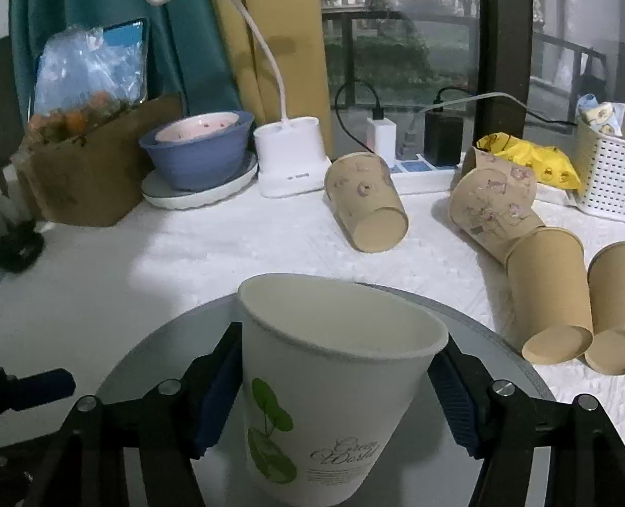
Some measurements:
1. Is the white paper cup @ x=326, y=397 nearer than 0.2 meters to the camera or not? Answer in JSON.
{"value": true}
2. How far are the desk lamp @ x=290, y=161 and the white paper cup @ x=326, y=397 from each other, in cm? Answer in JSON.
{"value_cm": 37.3}
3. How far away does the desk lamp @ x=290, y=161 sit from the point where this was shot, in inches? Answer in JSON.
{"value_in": 16.1}
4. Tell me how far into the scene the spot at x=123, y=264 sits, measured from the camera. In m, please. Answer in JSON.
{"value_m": 0.299}
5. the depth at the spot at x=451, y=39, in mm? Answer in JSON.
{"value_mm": 395}
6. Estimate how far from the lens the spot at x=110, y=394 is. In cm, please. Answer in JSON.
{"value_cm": 17.4}
